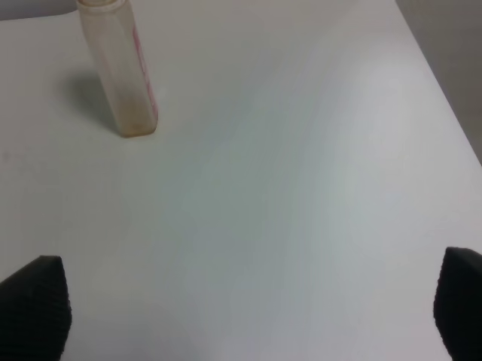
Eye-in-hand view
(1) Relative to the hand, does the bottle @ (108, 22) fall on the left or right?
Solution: The lateral correction needed for the bottle @ (108, 22) is to the left.
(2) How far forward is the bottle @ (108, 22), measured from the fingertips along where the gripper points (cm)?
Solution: Looking down the gripper's axis, the fingertips are behind the bottle @ (108, 22) by 28.2 cm.
